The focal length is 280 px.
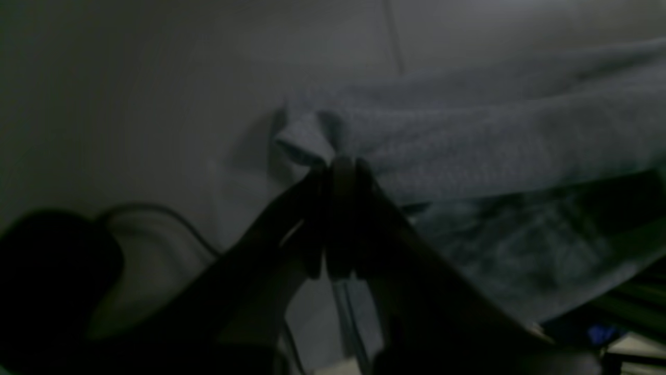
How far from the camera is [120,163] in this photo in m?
0.168

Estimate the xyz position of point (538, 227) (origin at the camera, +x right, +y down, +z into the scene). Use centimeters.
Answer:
(14.7, 2.7, 20.7)

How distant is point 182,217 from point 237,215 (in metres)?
0.032

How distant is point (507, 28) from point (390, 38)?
0.296 feet

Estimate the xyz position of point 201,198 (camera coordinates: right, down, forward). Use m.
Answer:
(-0.085, 0.005, 0.175)

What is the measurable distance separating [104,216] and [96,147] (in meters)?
0.041

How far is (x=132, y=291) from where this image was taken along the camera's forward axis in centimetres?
17.0

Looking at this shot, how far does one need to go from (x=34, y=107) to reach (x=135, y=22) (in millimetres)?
77

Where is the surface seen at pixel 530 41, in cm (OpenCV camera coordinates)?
(14.3, -11.1, 20.8)

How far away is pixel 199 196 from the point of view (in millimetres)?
175

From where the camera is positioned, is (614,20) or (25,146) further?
(614,20)

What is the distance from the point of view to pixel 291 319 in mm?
185

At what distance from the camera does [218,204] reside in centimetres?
17.6

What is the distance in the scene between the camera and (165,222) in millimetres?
172

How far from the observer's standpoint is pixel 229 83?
178 mm

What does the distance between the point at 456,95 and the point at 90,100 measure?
235 millimetres

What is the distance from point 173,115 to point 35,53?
85 mm

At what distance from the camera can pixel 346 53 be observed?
7.44 inches

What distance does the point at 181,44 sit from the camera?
17.5 centimetres
